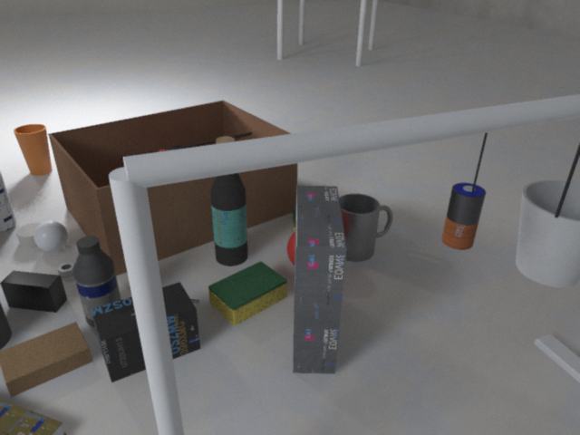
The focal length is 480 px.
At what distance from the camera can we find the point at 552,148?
1386 millimetres

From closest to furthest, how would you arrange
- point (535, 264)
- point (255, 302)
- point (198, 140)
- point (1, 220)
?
point (535, 264) < point (255, 302) < point (1, 220) < point (198, 140)

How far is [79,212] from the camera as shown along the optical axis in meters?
0.935

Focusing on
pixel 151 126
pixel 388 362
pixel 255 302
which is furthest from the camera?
pixel 151 126

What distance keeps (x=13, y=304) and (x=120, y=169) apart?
62.2 cm

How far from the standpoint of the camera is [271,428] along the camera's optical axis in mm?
588

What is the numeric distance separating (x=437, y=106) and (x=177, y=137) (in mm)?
998

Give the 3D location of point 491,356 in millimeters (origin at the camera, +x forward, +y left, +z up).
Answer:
(694, -290, -200)

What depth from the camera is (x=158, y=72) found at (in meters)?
2.055

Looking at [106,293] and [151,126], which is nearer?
[106,293]

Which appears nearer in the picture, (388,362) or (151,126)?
(388,362)

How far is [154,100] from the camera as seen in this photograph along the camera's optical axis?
1723mm

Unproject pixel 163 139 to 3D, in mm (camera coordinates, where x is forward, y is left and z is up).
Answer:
(1112, 292, 181)

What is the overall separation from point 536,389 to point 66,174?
0.866 metres

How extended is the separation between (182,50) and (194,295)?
1964mm

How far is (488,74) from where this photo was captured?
2.114 meters

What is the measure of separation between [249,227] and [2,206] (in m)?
0.480

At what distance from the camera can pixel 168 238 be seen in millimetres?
875

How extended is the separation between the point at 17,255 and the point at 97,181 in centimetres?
23.8

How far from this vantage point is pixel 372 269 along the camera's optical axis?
0.870 meters

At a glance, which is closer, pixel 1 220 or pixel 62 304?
pixel 62 304

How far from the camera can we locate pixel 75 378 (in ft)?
2.128

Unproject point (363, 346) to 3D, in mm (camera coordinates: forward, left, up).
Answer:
(707, -108, -189)
